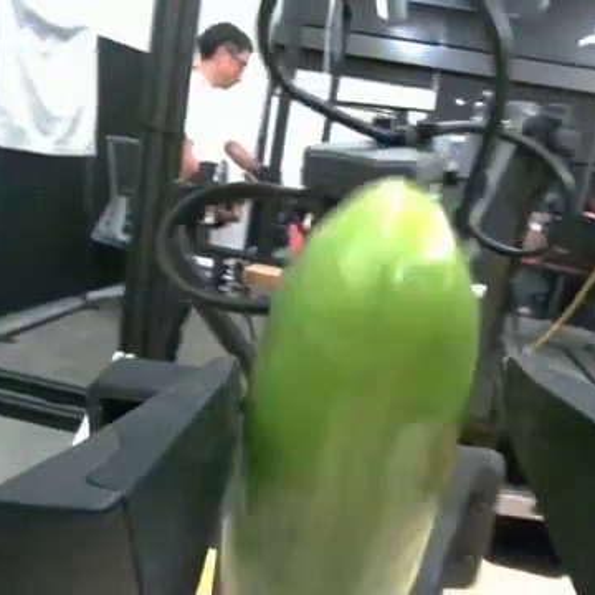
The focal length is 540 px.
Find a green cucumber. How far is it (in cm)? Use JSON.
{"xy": [361, 380], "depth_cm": 8.6}
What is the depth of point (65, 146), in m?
3.36
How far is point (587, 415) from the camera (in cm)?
7.8
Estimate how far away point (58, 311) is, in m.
3.48
